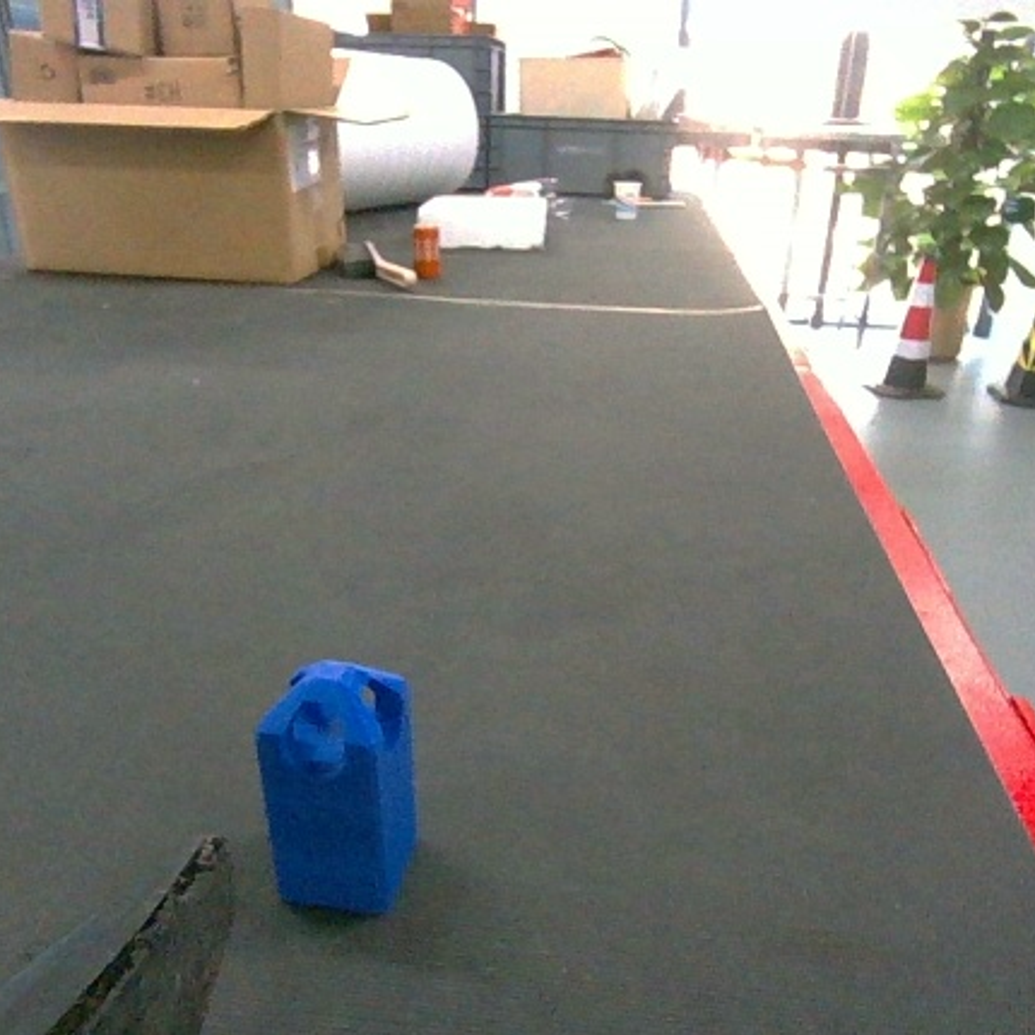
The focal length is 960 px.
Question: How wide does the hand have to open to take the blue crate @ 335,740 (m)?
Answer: I'd estimate 0.055 meters.

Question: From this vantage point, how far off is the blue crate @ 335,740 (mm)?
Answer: It's roughly 341 millimeters from the lens.

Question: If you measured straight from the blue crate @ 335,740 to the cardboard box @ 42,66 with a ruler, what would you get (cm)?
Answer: About 154.7 centimeters.

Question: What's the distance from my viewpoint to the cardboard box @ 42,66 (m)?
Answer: It's 1.438 meters away.

